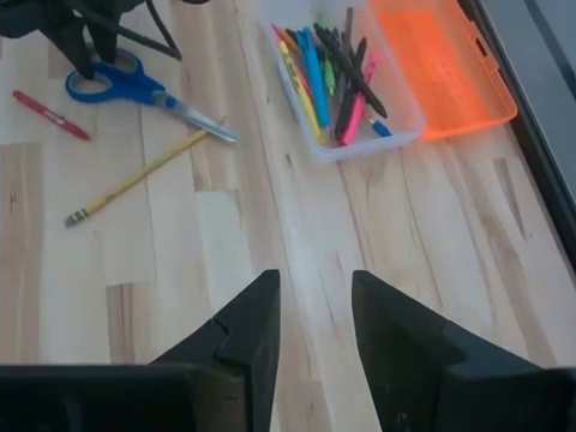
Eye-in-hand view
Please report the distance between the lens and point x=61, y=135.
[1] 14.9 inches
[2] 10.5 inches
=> 1
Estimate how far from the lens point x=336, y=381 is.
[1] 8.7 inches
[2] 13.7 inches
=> 2
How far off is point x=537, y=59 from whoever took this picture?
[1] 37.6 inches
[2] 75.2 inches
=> 2
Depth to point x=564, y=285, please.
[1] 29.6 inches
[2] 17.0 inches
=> 2
